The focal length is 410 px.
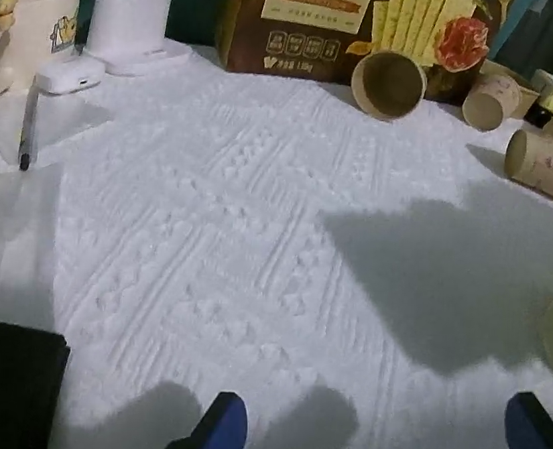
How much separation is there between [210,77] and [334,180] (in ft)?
0.63

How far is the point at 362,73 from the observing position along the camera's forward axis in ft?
1.32

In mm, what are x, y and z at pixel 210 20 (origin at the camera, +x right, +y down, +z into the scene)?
(-98, -265, 489)

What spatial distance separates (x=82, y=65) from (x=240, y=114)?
0.16m

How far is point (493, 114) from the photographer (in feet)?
1.45

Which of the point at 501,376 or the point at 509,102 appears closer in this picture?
the point at 501,376

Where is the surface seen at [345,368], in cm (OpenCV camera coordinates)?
(2.9, 6.2, 16.9)

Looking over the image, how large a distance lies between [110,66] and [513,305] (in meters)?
0.40

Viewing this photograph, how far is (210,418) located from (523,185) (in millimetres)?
397

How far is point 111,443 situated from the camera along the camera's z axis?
0.12 meters

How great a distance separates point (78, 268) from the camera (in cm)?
18.2

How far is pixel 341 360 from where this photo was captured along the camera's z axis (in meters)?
0.17

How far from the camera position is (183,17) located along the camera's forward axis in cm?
48.1

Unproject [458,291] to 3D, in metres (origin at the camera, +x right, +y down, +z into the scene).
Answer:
(0.107, 0.038, 0.223)

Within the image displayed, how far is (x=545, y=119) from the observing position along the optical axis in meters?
0.55

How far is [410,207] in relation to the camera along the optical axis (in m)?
0.28

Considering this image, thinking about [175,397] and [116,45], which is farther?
[116,45]

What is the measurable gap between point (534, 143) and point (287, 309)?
311 millimetres

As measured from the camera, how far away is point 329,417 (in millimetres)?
149

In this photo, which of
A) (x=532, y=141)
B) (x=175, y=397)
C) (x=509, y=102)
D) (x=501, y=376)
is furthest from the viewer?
(x=509, y=102)

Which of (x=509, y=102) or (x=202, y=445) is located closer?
(x=202, y=445)

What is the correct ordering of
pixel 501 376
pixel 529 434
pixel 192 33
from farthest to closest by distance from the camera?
pixel 192 33 → pixel 501 376 → pixel 529 434

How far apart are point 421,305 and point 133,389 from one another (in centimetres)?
15.1
